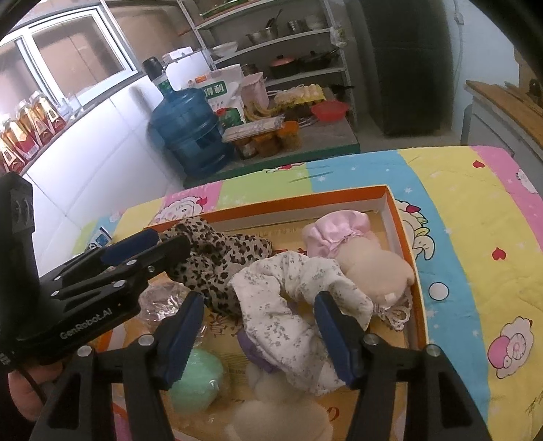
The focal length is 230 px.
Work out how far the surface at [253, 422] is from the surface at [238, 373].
approximately 5.8 cm
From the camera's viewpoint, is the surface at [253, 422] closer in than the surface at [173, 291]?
yes
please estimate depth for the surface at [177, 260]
approximately 14.8 cm
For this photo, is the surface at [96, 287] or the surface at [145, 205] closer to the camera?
the surface at [96, 287]
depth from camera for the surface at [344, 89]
approximately 155.0 cm
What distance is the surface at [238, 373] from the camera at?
approximately 14.3 cm
